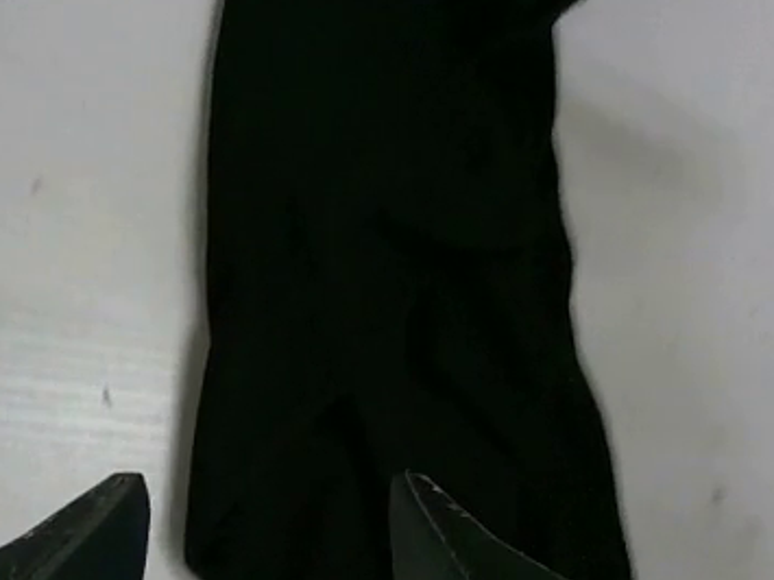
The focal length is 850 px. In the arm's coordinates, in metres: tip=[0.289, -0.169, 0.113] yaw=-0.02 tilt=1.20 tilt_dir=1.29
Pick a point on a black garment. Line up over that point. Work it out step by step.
Black garment: at (387, 258)
Going straight down, the gripper lands at: (77, 536)
Error right in the image ≈ 0.102 m
Error up in the image ≈ 0.099 m
Image right, in the arm's axes = (cos(yaw), sin(yaw)) = (cos(-0.02), sin(-0.02)) = (1.000, -0.020)
Image up, in the arm's axes = (-sin(yaw), cos(yaw)) = (0.020, 1.000)
Move = error right × image right + error up × image up = 0.102 × (1.000, -0.020) + 0.099 × (0.020, 1.000) = (0.104, 0.097) m
New position = tip + move = (0.289, -0.169) + (0.104, 0.097) = (0.393, -0.072) m
Length of the move = √(0.104² + 0.097²) = 0.142 m
Lined up before the move (within 0.02 m)? 0.142 ≥ 0.02, so no
